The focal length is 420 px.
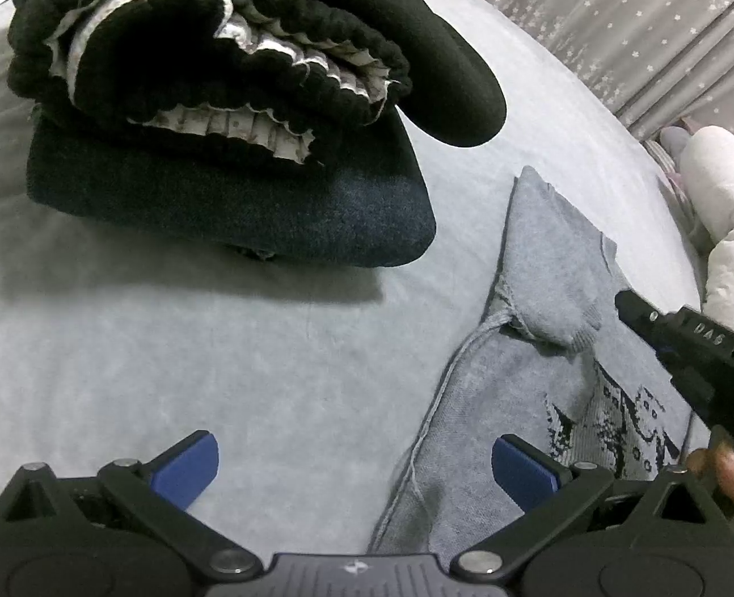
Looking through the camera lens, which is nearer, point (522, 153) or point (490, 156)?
point (490, 156)

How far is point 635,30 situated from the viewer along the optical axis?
4.933 feet

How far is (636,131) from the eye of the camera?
1837mm

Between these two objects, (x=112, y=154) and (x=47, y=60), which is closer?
(x=47, y=60)

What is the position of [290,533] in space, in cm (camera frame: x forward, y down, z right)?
(13.9, 8.7, -2.8)

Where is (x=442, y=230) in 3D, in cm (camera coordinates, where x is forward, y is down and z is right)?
(27.1, -4.4, 4.9)

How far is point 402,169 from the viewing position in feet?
0.620

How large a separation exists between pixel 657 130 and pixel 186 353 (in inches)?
98.68

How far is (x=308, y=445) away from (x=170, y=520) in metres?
0.099

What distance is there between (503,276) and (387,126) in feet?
0.436

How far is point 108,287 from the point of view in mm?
150

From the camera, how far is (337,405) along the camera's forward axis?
0.578 feet

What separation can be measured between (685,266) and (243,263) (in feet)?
2.804

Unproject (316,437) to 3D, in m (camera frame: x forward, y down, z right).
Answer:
(0.164, 0.056, -0.020)

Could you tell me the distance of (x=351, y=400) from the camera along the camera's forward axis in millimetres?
181

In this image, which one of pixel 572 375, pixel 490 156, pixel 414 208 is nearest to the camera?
pixel 414 208

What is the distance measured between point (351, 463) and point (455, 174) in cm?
23.9

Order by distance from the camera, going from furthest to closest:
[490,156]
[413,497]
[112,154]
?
[490,156], [413,497], [112,154]

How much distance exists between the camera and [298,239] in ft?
0.540

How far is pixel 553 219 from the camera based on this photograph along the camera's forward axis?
1.190 feet

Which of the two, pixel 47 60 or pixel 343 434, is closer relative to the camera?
pixel 47 60

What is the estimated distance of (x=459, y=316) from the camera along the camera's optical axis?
23.9 centimetres
